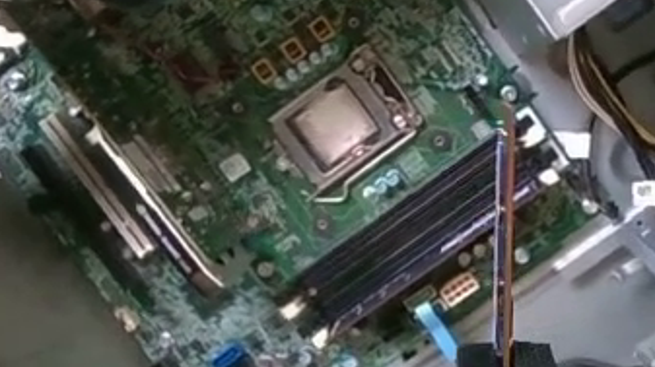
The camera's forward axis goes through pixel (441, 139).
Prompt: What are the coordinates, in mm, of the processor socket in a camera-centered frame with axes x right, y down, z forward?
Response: -44, -12, 393

